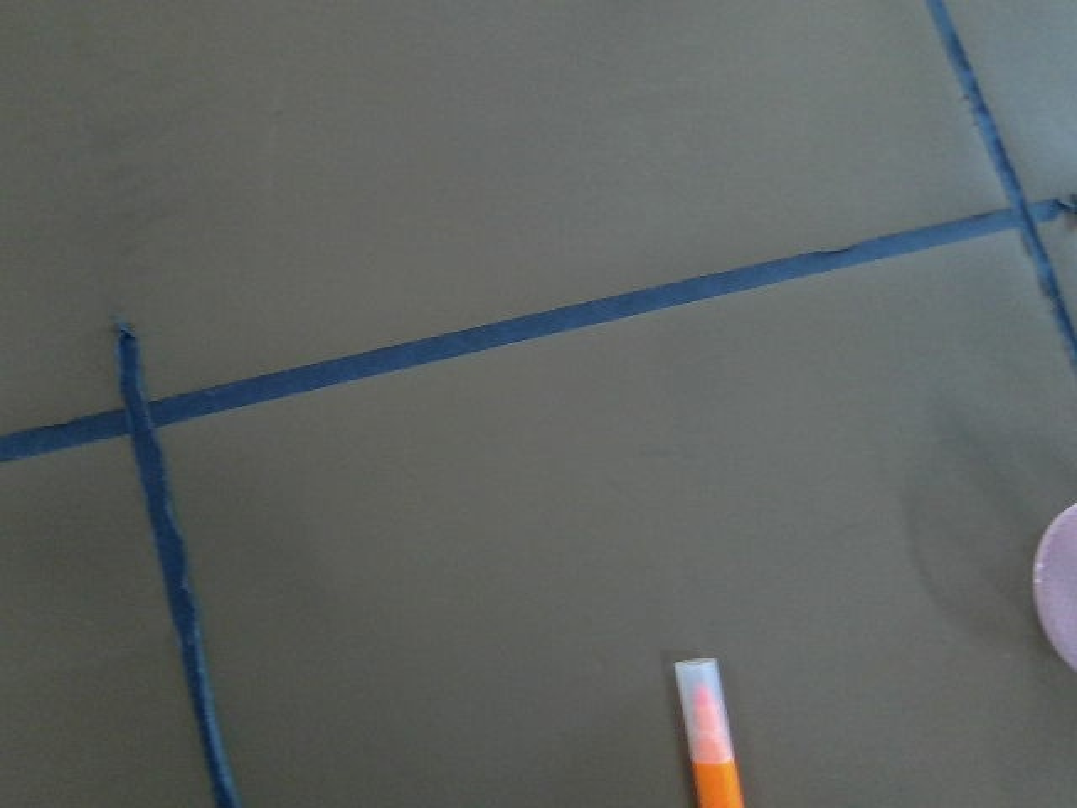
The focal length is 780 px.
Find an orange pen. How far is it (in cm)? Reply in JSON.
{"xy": [697, 674], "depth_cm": 30.4}
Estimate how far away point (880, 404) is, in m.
0.342
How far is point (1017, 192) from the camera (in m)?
0.375
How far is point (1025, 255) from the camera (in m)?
0.369
